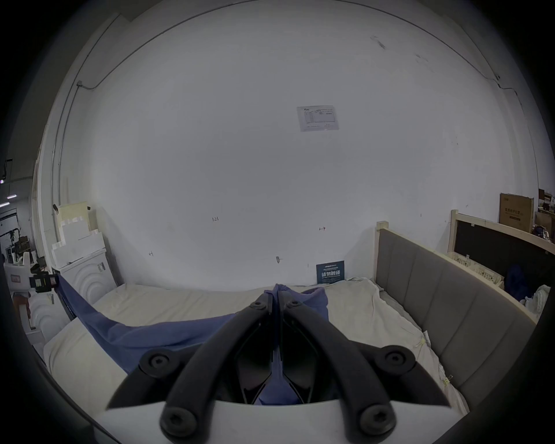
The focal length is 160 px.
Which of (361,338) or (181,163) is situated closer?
(361,338)

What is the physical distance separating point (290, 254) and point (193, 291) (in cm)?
71.9

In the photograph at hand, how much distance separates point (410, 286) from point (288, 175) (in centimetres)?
79.0

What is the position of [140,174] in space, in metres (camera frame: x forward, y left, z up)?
(0.905, 1.025, 0.360)

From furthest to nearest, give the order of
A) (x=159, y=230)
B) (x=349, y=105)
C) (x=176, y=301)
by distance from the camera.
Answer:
(x=159, y=230) > (x=176, y=301) > (x=349, y=105)

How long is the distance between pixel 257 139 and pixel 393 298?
1.071 meters

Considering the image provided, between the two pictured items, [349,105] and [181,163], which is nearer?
[349,105]

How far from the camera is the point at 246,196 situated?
2.942 feet

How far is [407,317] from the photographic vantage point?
431mm

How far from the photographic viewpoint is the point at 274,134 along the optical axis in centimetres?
82.6

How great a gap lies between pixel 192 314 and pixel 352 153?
124.9cm

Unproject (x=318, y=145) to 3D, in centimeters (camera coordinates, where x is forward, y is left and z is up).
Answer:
(82.4, -22.7, 42.4)

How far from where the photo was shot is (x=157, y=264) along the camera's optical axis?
3.348ft

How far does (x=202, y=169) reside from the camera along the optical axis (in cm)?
88.0

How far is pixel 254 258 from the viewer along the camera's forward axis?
0.957 m

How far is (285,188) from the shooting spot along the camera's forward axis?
87.7cm

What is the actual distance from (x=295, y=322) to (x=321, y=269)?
941 millimetres

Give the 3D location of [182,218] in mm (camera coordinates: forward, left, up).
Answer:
(942, 614, 26)

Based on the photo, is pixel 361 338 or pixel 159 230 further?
pixel 159 230

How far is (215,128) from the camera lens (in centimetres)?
83.1

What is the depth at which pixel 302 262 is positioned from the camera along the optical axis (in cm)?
94.5

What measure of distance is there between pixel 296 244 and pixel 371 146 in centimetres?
74.2

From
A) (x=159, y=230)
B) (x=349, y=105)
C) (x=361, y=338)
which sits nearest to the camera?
(x=361, y=338)
